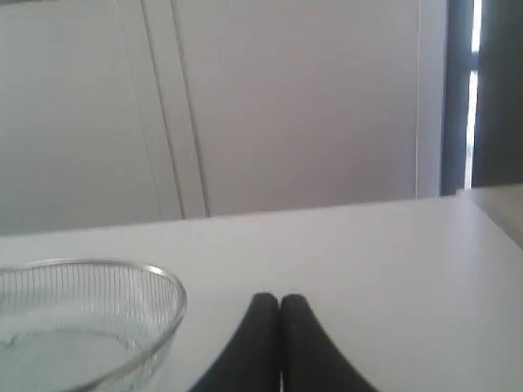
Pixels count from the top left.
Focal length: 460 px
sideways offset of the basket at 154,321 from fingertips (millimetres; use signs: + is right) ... -116
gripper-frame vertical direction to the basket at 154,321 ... down
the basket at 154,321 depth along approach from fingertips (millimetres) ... 289
